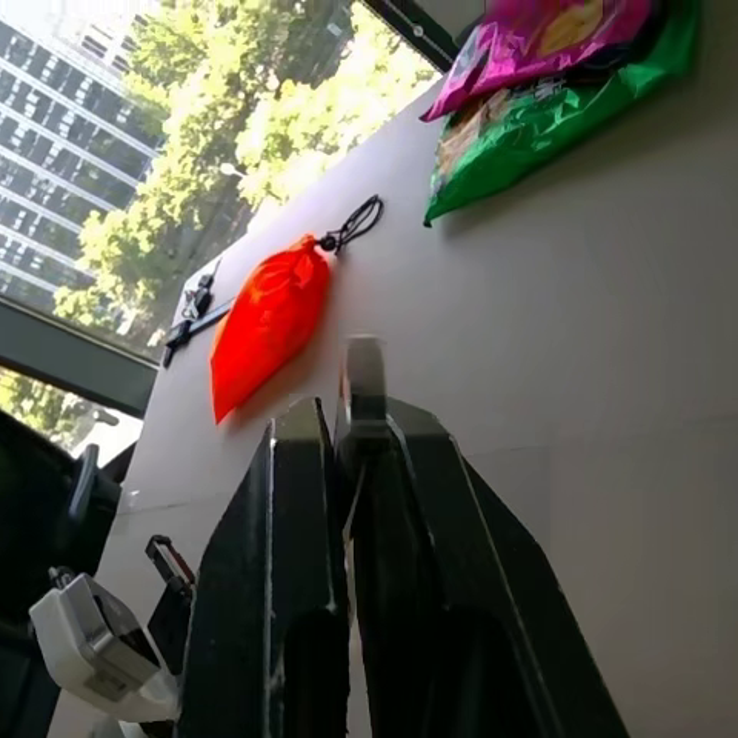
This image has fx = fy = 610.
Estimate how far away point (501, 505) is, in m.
0.070
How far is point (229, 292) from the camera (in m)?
0.815
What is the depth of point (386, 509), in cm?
6.9
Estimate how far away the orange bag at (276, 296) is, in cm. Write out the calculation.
Real span ≈ 8.0 cm
Endpoints: (247, 278), (318, 322)
Span in pixels = √((318 − 247)² + (322 − 278)²) = 84 px
Depth = focal length × real span / span in pixels = 610 × 8.0 / 84 = 58.1 cm
